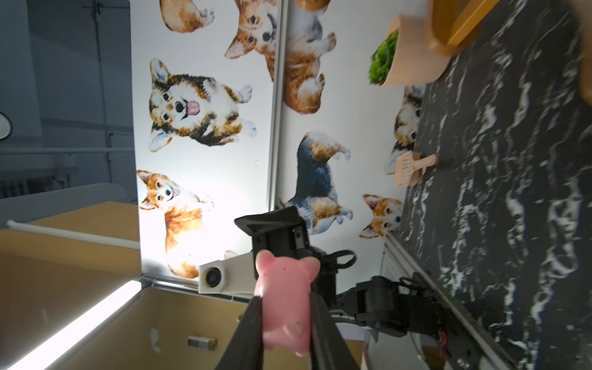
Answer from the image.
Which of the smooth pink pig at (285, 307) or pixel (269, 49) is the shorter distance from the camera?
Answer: It looks like the smooth pink pig at (285, 307) is nearer.
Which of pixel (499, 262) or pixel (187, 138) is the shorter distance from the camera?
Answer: It looks like pixel (499, 262) is nearer.
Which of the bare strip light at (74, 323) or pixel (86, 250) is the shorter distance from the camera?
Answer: It looks like the bare strip light at (74, 323) is nearer.
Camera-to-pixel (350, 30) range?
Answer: Estimated at 0.606 metres.
